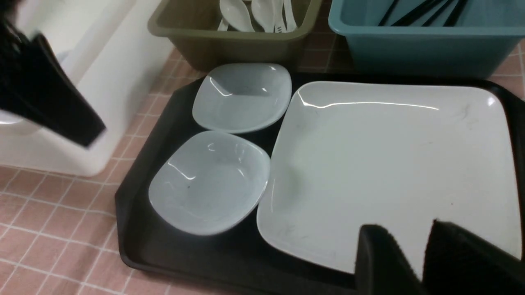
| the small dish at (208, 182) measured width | 13.2 cm |
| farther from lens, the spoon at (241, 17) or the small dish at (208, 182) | The spoon |
